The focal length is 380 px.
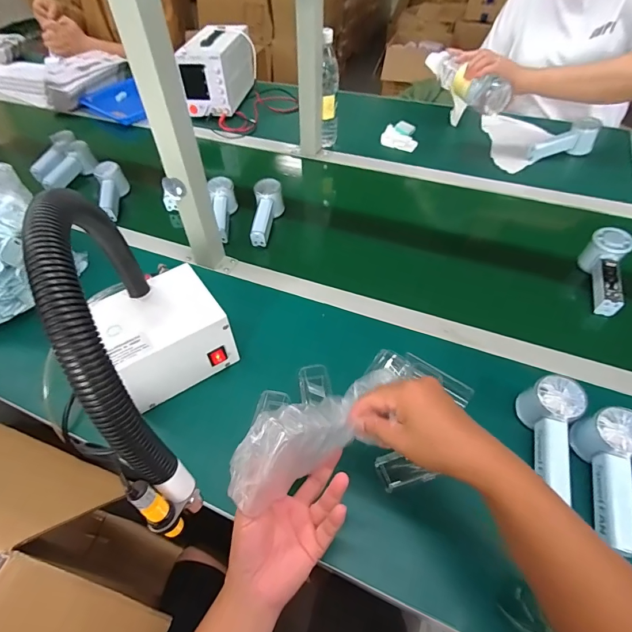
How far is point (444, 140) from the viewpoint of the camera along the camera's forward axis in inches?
41.84

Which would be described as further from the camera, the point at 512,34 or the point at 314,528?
the point at 512,34

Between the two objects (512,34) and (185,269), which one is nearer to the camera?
(185,269)

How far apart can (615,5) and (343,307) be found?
97.4 centimetres

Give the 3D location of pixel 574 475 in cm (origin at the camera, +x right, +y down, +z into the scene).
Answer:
(30.9, 19.5, 45.2)

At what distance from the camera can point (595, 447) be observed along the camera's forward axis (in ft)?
1.42

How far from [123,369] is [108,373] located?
0.22 metres

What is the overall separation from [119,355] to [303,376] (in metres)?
0.23

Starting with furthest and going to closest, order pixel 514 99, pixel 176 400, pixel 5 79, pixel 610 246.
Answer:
1. pixel 5 79
2. pixel 514 99
3. pixel 610 246
4. pixel 176 400

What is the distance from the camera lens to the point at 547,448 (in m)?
0.43

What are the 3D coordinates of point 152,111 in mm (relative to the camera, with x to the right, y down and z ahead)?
(-213, -259, 502)

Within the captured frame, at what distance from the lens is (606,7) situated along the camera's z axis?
0.96 meters

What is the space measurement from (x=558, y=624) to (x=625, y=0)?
1.23 metres

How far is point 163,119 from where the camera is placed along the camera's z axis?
50.9cm

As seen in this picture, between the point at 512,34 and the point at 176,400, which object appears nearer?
the point at 176,400

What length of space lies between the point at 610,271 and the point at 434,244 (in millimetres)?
586

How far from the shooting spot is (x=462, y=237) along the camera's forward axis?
1.16m

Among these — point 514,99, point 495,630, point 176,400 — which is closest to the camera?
point 495,630

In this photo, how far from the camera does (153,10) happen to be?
44.0 centimetres

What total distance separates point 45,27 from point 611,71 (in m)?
1.73

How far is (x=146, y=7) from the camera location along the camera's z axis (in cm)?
43.2

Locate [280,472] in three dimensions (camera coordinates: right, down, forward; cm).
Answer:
(-3.6, 15.7, 35.9)

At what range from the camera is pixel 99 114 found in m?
1.23
